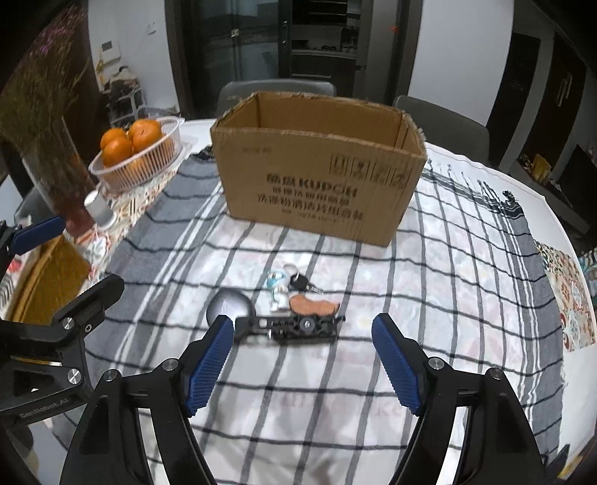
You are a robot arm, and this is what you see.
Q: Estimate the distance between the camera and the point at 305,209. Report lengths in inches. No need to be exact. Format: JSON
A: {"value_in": 11}
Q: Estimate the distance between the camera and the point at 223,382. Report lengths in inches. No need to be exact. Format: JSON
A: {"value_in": 8}
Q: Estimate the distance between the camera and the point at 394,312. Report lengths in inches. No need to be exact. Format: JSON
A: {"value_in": 10}
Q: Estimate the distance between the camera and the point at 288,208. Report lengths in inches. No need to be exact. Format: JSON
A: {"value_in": 11}
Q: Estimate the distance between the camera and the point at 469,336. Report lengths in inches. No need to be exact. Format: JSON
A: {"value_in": 9}
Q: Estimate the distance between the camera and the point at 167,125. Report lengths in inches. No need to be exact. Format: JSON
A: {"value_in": 18}
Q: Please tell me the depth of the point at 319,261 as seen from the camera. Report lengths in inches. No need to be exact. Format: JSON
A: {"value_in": 11}
